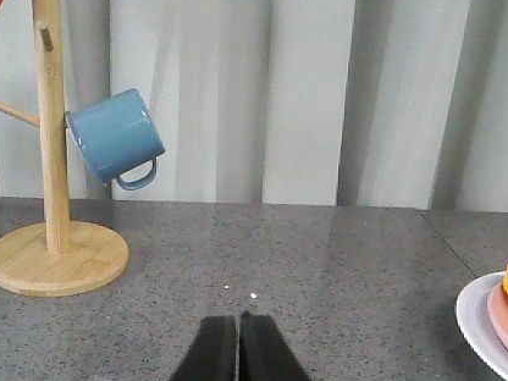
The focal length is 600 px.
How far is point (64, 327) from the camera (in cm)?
49.1
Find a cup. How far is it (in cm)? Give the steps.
Pixel: (112, 131)
Edge pixels: (85, 158), (154, 127)
Span in pixels = sqrt((154 - 85)**2 + (158 - 127)**2) = 76 px
Physical span ~ 6.5 cm
Distance = focal length * physical span / span in pixels = 600 * 6.5 / 76 = 51.3 cm
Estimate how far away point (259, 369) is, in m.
0.09
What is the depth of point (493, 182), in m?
0.78
